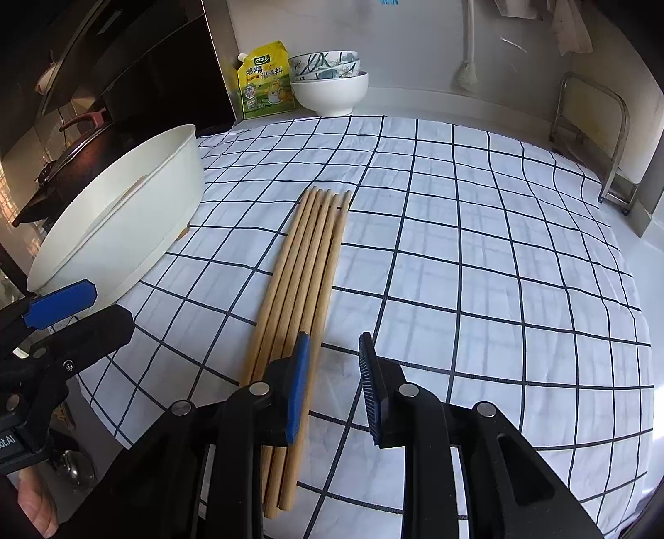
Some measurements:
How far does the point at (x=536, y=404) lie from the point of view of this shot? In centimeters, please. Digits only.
9.7
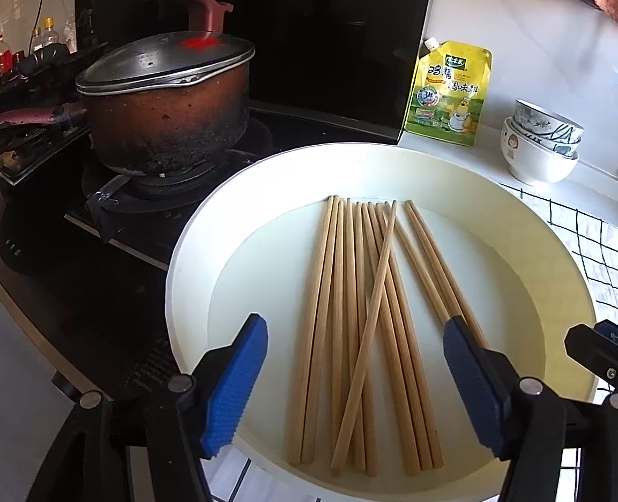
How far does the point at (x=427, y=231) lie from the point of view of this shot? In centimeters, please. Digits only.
28.6
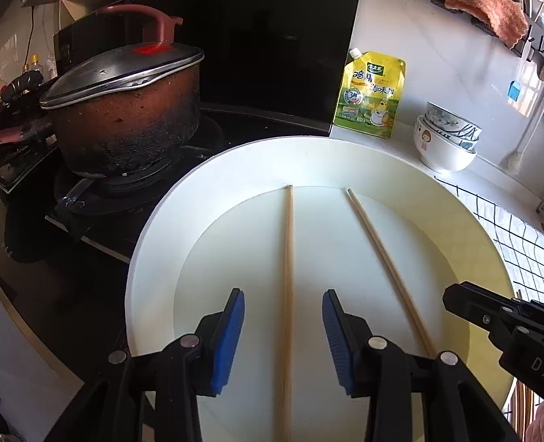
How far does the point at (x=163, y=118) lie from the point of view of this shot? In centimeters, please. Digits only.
19.9
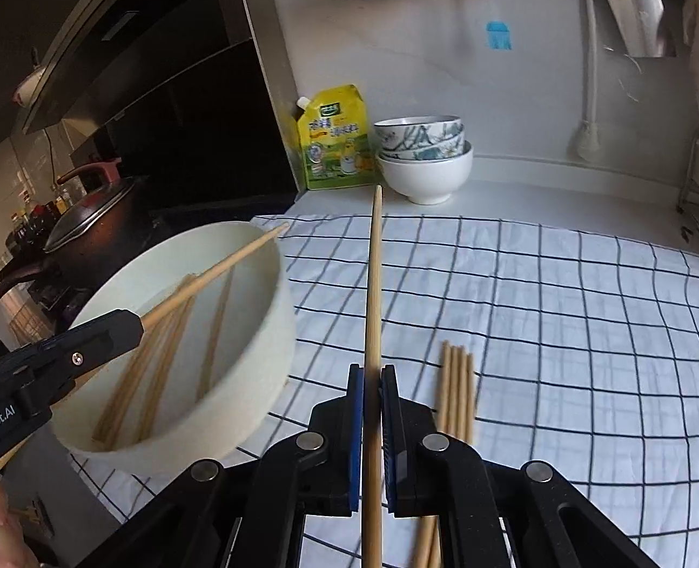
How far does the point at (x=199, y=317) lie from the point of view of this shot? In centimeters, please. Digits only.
32.8
